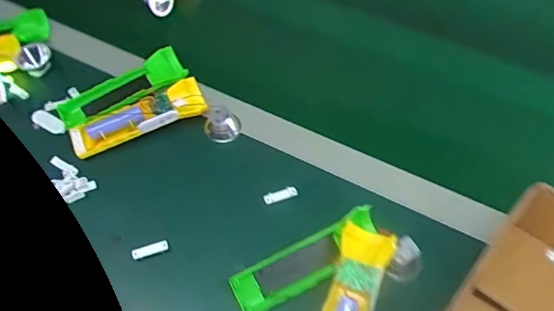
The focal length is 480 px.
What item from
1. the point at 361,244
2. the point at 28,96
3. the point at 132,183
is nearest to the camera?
the point at 361,244

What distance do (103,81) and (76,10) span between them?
0.444 meters

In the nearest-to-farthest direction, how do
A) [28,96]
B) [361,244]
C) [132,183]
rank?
[361,244], [132,183], [28,96]

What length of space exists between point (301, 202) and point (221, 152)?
0.387ft

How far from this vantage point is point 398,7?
0.801 metres

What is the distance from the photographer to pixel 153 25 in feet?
3.269

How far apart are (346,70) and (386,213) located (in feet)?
1.383

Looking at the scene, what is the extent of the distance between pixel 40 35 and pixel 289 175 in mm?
405

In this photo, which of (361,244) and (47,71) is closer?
(361,244)

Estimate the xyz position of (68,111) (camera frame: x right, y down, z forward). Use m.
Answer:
(-0.263, -0.056, 0.605)

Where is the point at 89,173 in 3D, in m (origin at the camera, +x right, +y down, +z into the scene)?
(-0.220, 0.021, 0.564)

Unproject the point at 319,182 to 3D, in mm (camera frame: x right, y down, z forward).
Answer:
(50, 31, 557)

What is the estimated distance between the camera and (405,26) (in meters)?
0.810

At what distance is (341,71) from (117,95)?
430 millimetres

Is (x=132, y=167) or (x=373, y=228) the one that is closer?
(x=373, y=228)

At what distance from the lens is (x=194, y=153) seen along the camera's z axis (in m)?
0.584

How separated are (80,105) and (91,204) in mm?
137

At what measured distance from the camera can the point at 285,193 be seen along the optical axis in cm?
54.6

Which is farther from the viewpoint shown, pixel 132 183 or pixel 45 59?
pixel 45 59

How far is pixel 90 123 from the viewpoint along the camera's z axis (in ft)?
1.896

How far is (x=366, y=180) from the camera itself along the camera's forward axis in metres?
0.574

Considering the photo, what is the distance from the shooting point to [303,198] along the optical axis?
21.52 inches

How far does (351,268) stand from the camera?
1.534 ft
